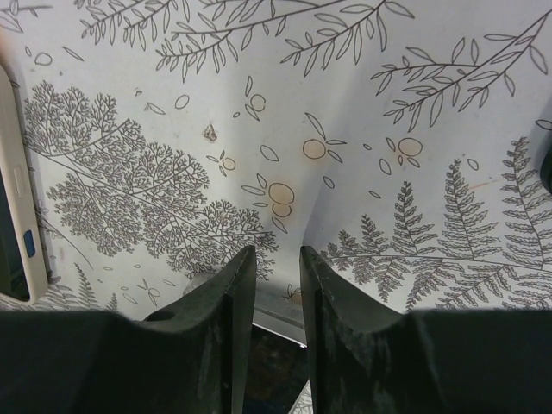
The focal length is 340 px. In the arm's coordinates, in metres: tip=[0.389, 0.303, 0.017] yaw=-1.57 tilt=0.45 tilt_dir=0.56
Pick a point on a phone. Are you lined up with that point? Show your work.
Phone: at (23, 279)
Going straight down, the gripper lands at: (278, 246)
Offset right in the image ≈ -0.151 m
Offset up in the image ≈ -0.039 m
Image right, in the arm's axes = (cos(yaw), sin(yaw)) = (cos(-1.57), sin(-1.57)) = (0.001, -1.000)
Image up, in the arm's axes = (-sin(yaw), cos(yaw)) = (1.000, 0.001)
Move = offset right · image right + offset up · image up = -0.151 · (0.001, -1.000) + (-0.039) · (1.000, 0.001) = (-0.039, 0.151) m
New position = tip + move = (0.389, 0.303) + (-0.039, 0.151) = (0.350, 0.454) m
Length of the move = √((-0.039)² + 0.151²) = 0.156 m
Lined up (within 0.02 m)? 0.156 ≥ 0.02, so no
